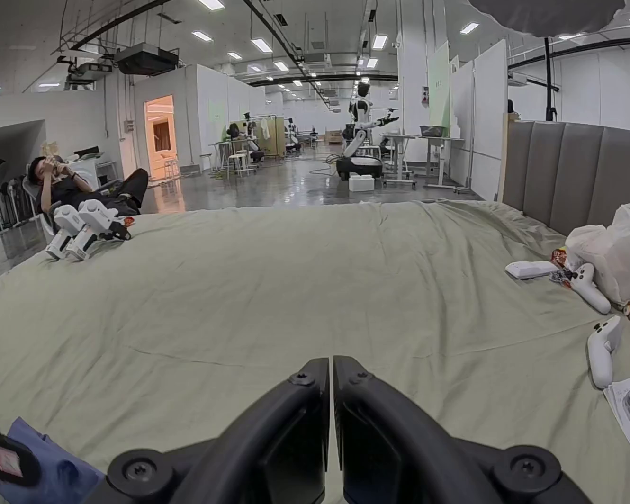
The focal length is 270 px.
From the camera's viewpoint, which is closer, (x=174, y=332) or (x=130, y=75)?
(x=174, y=332)

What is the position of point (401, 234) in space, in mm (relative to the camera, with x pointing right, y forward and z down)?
(235, 702, -48)

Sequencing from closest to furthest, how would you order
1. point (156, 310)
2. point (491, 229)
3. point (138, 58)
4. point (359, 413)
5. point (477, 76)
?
point (359, 413) < point (156, 310) < point (491, 229) < point (477, 76) < point (138, 58)

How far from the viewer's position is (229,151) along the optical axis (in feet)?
20.164

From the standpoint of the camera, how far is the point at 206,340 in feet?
1.222

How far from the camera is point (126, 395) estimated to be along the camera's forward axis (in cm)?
26.5

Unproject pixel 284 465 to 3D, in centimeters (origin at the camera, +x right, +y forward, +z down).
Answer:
(-1.1, 6.5, 6.5)

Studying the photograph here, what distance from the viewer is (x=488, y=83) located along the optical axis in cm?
210.7

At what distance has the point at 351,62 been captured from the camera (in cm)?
620.8

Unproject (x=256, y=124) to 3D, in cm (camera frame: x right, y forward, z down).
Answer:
(-160.0, 658.3, -338.0)

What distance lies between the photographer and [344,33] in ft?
18.903

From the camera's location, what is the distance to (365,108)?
3578 mm

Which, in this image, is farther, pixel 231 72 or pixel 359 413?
pixel 231 72

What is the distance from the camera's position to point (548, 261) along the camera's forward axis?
47.9 centimetres

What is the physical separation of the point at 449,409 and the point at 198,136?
7354 millimetres

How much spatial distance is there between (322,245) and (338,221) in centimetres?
18.8

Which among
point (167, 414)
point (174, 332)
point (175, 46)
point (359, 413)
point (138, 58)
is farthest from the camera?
point (175, 46)

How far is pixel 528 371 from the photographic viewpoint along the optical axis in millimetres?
255

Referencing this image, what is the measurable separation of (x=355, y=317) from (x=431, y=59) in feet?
15.237

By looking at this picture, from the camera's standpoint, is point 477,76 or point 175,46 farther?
point 175,46

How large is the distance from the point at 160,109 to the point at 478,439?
8.351m

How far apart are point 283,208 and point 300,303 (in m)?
0.621

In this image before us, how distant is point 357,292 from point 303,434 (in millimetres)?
407
